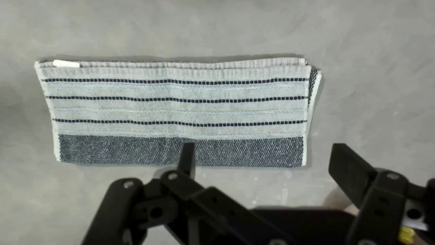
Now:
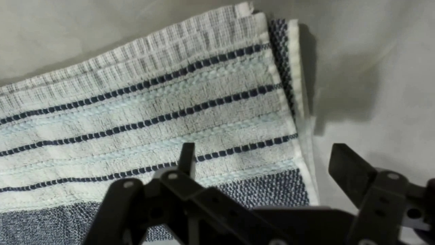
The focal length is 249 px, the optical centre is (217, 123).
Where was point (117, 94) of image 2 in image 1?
[229, 83]
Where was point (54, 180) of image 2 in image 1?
[165, 121]
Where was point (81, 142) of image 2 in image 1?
[198, 103]
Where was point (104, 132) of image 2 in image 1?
[213, 100]
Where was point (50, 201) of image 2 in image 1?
[156, 134]
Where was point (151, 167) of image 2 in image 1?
[230, 124]
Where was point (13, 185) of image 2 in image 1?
[135, 119]
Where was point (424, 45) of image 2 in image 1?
[364, 94]
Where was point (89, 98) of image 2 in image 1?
[213, 82]
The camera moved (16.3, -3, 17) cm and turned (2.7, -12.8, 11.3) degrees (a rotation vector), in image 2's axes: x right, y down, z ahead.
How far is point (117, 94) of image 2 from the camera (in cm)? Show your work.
Match in image 1: (229, 83)
Lens distortion: small
Without the rotation = (229, 83) rotated by (-2.7, 12.8, -11.3) degrees = (278, 87)
Disparity in x = 278 - 117 = 161 px
Pixels from centre = 278 - 217 = 61 px
Depth = (focal length * move right - pixels from centre * move ahead) / disparity = (249 * 16.3 - 61 * 17) / 161 = (4058.7 - 1037) / 161 = 3021.7 / 161 = 18.8 cm
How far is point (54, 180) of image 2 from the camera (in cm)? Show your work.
Match in image 1: (165, 121)
Lens distortion: small
Without the rotation = (165, 121) rotated by (-2.7, 12.8, -11.3) degrees = (223, 137)
Disparity in x = 223 - 54 = 169 px
Pixels from centre = 223 - 217 = 6 px
Depth = (focal length * move right - pixels from centre * move ahead) / disparity = (249 * 16.3 - 6 * 17) / 169 = (4058.7 - 102) / 169 = 3956.7 / 169 = 23.4 cm
